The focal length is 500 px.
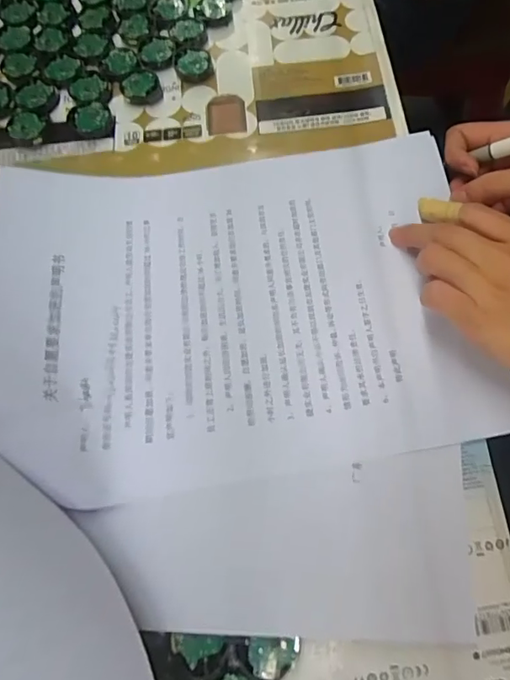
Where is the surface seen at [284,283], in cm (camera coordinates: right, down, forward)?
(2.1, -3.9, 31.9)

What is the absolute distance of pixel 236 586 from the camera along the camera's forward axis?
267 mm

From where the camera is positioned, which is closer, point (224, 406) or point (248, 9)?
point (224, 406)

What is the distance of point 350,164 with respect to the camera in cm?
33.6

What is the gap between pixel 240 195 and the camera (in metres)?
0.342

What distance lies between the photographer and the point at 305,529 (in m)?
0.275

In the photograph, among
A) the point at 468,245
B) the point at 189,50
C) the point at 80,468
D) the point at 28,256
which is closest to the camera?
the point at 468,245

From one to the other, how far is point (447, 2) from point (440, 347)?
1.803 ft

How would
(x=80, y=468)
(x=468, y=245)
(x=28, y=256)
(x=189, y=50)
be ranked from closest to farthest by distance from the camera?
1. (x=468, y=245)
2. (x=80, y=468)
3. (x=28, y=256)
4. (x=189, y=50)

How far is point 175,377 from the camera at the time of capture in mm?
307

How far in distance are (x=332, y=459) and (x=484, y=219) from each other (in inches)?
6.34

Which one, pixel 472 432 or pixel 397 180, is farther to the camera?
pixel 397 180

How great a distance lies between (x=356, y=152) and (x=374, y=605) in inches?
10.83

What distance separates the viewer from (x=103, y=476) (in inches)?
11.30

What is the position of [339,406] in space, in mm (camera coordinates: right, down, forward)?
(51, 36, 293)

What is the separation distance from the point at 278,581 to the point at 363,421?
89mm

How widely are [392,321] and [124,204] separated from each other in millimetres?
197

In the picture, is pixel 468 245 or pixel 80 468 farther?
pixel 80 468

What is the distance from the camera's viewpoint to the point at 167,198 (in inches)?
13.70

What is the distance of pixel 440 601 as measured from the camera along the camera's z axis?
0.259m

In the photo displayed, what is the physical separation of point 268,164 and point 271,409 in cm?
17.1

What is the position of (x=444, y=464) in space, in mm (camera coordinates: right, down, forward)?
(107, 66, 275)

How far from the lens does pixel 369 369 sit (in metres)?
0.295
